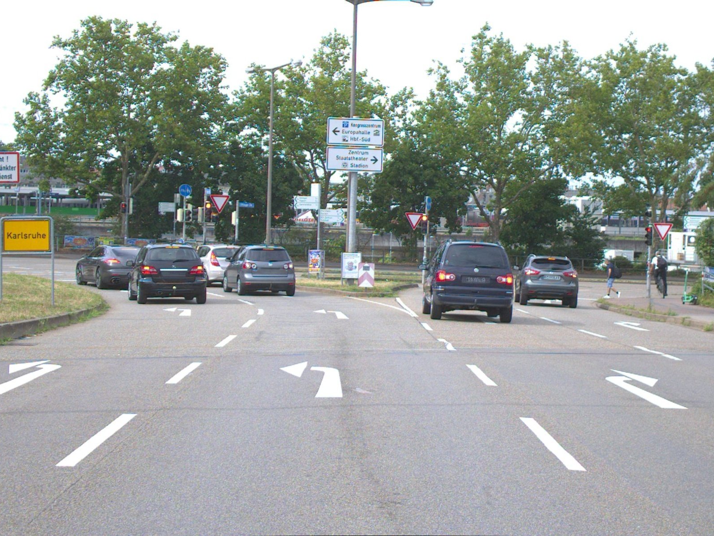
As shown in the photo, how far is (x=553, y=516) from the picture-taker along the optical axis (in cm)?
850

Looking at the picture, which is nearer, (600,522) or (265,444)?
(600,522)

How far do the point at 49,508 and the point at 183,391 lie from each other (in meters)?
6.59

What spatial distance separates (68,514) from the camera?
8282 millimetres

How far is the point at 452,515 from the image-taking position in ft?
27.6

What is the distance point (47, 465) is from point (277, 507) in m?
2.09

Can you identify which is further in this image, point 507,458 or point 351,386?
point 351,386

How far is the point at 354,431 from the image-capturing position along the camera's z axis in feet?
38.7

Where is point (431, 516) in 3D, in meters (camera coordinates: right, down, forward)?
(0.40, 1.33, 8.27)

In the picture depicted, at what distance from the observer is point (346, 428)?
1202 cm

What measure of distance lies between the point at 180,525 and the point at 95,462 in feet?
7.27

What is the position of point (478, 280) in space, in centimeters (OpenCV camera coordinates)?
(253, 26, 3194)

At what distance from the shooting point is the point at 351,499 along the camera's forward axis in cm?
881

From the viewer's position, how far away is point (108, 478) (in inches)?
371

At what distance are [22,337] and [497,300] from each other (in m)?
12.3

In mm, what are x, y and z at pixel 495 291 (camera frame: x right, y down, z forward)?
(2886, 495, 31918)

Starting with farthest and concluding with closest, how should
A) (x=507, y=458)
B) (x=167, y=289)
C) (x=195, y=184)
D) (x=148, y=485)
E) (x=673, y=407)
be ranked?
(x=195, y=184), (x=167, y=289), (x=673, y=407), (x=507, y=458), (x=148, y=485)

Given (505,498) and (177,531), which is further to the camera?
(505,498)

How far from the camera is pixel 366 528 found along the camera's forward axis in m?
7.89

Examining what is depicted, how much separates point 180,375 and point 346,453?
20.6 ft

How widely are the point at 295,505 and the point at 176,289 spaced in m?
31.1

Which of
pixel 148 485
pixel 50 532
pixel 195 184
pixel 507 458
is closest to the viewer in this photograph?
pixel 50 532

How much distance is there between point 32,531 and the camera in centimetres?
776
